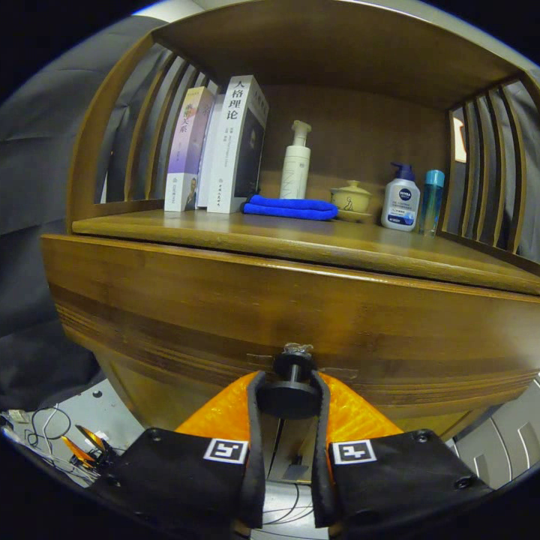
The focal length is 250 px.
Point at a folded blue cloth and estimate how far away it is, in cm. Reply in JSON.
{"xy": [289, 208], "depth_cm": 34.3}
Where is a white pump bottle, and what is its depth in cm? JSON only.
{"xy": [296, 164], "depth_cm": 38.3}
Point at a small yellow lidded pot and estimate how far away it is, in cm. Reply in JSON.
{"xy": [352, 199], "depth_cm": 38.8}
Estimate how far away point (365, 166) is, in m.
0.443
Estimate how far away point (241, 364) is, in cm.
15.8
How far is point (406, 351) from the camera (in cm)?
13.8
